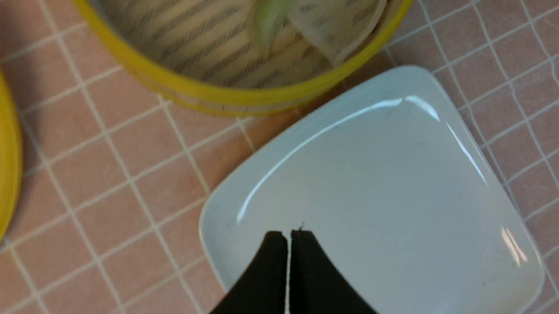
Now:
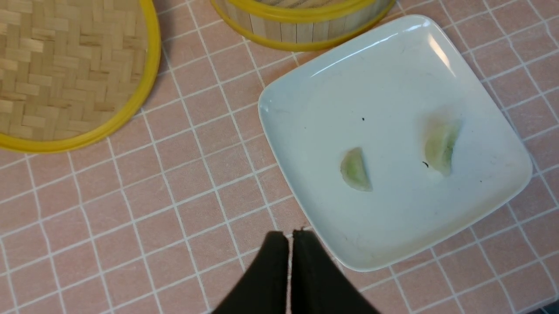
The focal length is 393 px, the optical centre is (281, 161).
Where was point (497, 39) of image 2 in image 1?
[499, 86]
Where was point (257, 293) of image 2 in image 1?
on the gripper
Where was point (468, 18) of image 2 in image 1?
[465, 58]
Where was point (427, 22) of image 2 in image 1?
[423, 76]
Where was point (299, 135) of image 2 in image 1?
hidden
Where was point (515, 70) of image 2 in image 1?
[516, 128]
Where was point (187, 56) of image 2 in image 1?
[68, 138]
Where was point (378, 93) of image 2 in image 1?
[362, 176]
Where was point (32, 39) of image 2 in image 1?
out of view
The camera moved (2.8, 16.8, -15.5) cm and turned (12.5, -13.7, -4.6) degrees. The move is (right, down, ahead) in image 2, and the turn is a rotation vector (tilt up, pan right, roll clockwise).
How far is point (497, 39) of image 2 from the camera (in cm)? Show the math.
Same point in image 1: (499, 86)
Lens distortion: small
Without the rotation = (499, 86) rotated by (-12.5, 13.7, 4.6) degrees = (642, 192)
Disparity in y = 192 − 39 = 153 px
Pixels from centre = 192 − 161 = 31 px
Depth = (focal length × move down − pixels from centre × move ahead) ÷ disparity = (393 × 16.8 − 31 × (-15.5)) ÷ 153 = (6602.4 − (-480.5)) ÷ 153 = 7082.9 ÷ 153 = 46.3 cm
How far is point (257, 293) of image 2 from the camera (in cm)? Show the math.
Same point in image 1: it moves with the camera, so can't triangulate
Estimated depth ≈ 8.1 cm
